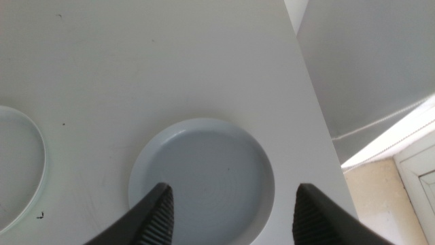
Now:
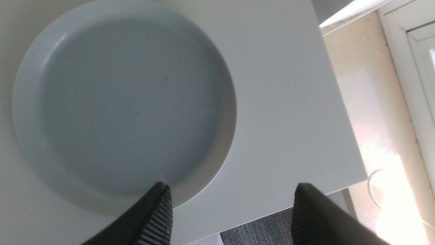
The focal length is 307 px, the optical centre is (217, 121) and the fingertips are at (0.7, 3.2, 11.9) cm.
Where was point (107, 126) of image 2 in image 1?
[184, 195]
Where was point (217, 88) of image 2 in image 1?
[262, 178]
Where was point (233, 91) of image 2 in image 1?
[273, 180]
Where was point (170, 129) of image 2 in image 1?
[226, 203]
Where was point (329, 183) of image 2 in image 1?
out of view
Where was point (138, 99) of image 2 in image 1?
[207, 180]
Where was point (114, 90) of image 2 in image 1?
[193, 173]
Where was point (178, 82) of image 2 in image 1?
[236, 172]
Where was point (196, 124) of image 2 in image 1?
[245, 201]
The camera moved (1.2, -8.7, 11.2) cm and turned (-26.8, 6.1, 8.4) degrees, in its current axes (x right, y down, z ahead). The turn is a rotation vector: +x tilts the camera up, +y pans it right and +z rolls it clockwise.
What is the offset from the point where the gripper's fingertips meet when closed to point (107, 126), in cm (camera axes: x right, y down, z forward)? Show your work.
In image 1: (184, 195)
Lens distortion: small
Corrected for the turn = (184, 195) rotated by (26.8, -6.1, -8.4) degrees = (151, 56)
Shift in y = 56 - 126 = -70 px
Pixels from centre = 56 - 121 = -65 px
Depth = (focal length × move down - pixels from centre × move ahead) / shift = (307 × (-8.7) - (-65) × 11.2) / (-70) = (-2670.9 - (-728)) / (-70) = -1942.9 / (-70) = 27.8 cm
Right of the camera = (x - centre x) × depth / focal length = (107 - 217) × 27.8 / 307 = -10.0 cm
Down from the camera = (y - centre y) × depth / focal length = (126 - 121) × 27.8 / 307 = 0.5 cm
From the fingertips = (right, down, depth) - fingertips = (-10.0, 0.5, 27.8) - (0.7, 3.2, 11.9) = (-10.7, -2.7, 15.9) cm
Between the fingers? no
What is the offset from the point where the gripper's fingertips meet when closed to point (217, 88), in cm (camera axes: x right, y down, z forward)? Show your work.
In image 1: (262, 178)
Lens distortion: small
Corrected for the turn = (262, 178) rotated by (26.8, -6.1, -8.4) degrees = (226, 27)
Shift in y = 27 - 88 = -61 px
Pixels from centre = 27 - 121 = -94 px
Depth = (focal length × move down - pixels from centre × move ahead) / shift = (307 × (-8.7) - (-94) × 11.2) / (-61) = (-2670.9 - (-1052.8)) / (-61) = -1618.1 / (-61) = 26.5 cm
Right of the camera = (x - centre x) × depth / focal length = (217 - 217) × 26.5 / 307 = 0.0 cm
Down from the camera = (y - centre y) × depth / focal length = (88 - 121) × 26.5 / 307 = -2.8 cm
From the fingertips = (right, down, depth) - fingertips = (0.0, -2.8, 26.5) - (0.7, 3.2, 11.9) = (-0.7, -6.0, 14.6) cm
Between the fingers? no
